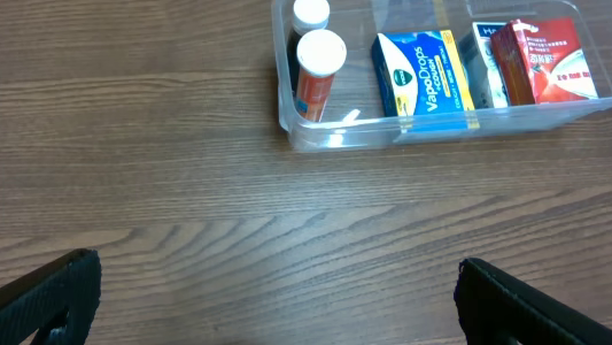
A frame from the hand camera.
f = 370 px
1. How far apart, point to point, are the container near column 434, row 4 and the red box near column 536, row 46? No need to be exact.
100 mm
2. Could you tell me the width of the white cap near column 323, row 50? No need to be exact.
34 mm
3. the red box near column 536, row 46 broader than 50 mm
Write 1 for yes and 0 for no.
1
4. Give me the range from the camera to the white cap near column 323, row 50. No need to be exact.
258 mm
